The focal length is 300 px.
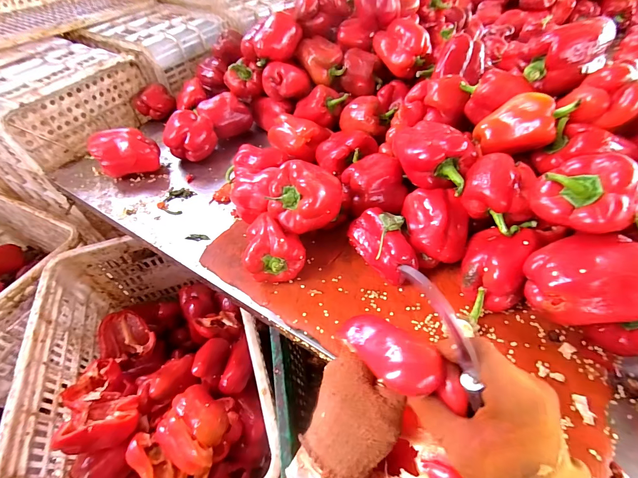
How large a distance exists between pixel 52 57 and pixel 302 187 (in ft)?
2.40

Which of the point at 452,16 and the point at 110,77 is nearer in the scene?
the point at 110,77

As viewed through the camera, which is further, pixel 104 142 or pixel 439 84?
pixel 104 142

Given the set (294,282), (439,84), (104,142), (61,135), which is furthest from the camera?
(61,135)

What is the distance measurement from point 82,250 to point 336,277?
1.751 ft

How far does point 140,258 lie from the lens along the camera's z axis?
0.68 m

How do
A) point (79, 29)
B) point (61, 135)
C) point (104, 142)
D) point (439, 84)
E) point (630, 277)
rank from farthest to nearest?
point (79, 29), point (61, 135), point (104, 142), point (439, 84), point (630, 277)

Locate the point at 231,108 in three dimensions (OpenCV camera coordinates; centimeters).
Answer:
(-18.4, -27.6, 63.3)

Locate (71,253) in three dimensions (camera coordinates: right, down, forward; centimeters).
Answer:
(-49.2, 2.9, 59.8)

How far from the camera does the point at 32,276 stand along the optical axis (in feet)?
1.91

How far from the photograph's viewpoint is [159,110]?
697 millimetres

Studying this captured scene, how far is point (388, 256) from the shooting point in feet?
1.28

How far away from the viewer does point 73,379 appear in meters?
0.56

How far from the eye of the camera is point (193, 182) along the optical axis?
23.10 inches

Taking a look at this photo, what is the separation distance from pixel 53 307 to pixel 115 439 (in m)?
0.30

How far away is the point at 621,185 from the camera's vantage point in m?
0.28

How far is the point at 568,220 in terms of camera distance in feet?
1.02

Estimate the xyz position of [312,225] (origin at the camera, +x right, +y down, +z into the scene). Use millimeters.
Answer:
(-8, -19, 403)

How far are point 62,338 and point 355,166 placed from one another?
0.63 metres

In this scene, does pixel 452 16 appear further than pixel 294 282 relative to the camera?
Yes

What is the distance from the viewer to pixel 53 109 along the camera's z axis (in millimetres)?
592

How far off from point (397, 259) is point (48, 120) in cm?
71.5

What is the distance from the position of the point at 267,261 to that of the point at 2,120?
561 mm
